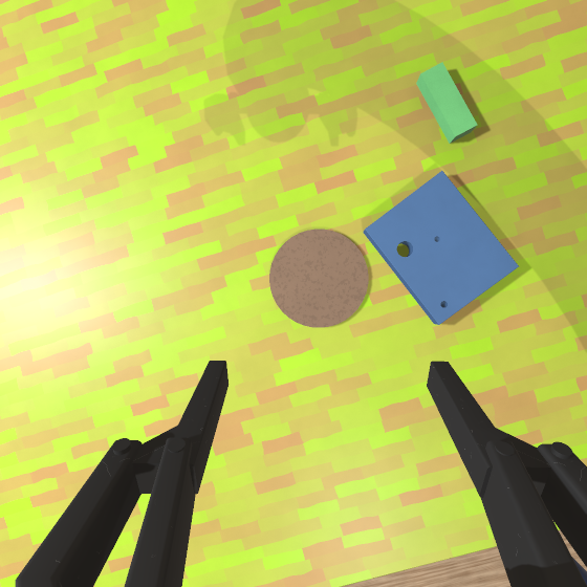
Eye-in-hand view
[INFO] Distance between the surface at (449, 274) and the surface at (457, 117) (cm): 15.1
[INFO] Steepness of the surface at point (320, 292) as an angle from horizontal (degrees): 0
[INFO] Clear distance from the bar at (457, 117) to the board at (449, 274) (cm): 3.5
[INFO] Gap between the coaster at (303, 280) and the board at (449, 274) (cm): 1.4
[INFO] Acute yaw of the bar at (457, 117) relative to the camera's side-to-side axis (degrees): 63
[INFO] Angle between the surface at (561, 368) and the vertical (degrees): 90
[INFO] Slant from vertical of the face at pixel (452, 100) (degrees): 90
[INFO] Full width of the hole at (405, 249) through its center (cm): 1.5
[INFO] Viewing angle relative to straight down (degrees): 4
